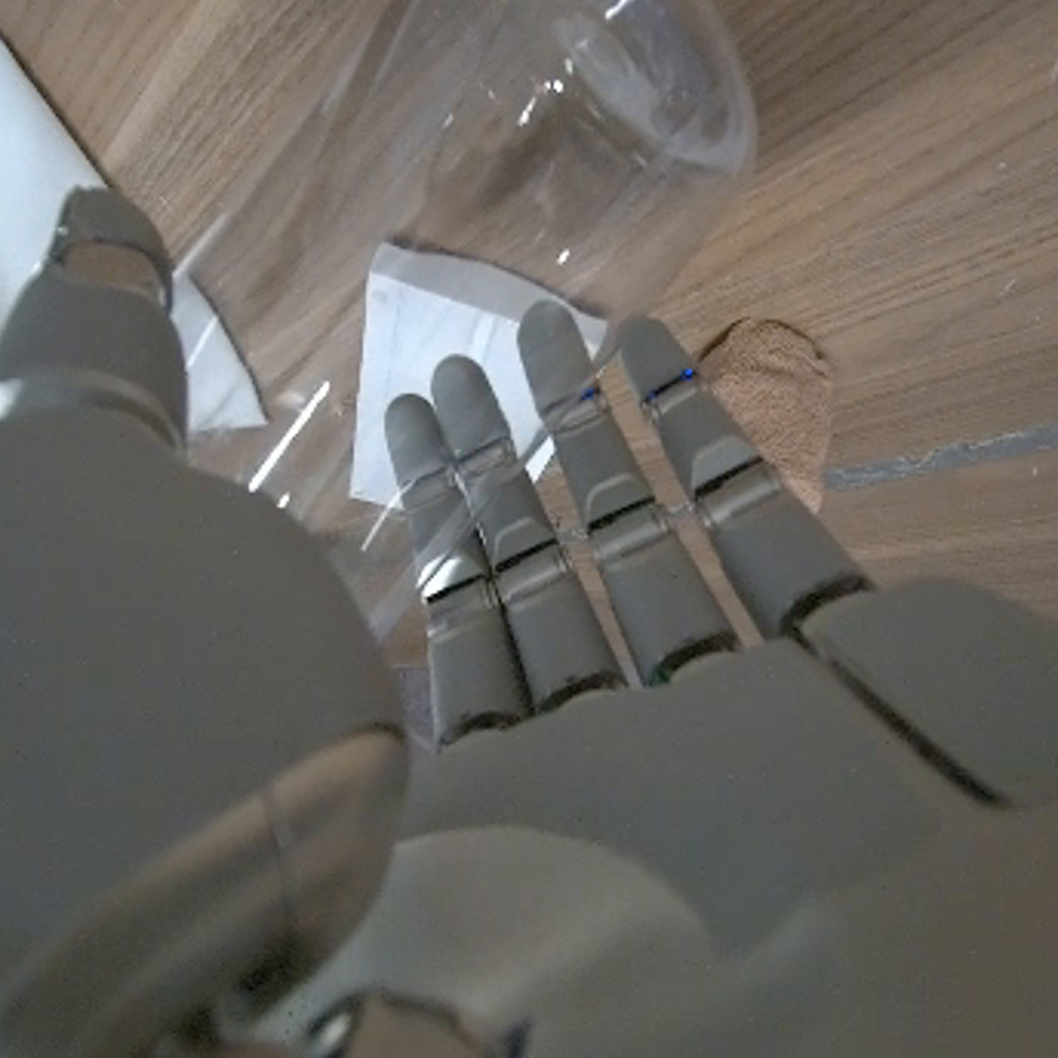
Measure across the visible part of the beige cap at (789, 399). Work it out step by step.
Real span ≈ 6.5 cm
Edge pixels: (730, 327), (830, 448)
Apparent span = √((830 − 730)² + (448 − 327)²) = 157 px
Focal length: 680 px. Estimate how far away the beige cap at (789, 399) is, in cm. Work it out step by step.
Distance from the camera = focal length × real span ÷ apparent span = 680 × 6.5 ÷ 157 = 28.2 cm
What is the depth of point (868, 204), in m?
0.25
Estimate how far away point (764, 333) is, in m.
0.30
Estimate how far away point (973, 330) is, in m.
0.28
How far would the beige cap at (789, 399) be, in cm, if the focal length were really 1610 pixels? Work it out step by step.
Distance from the camera = focal length × real span ÷ apparent span = 1610 × 6.5 ÷ 157 = 66.7 cm
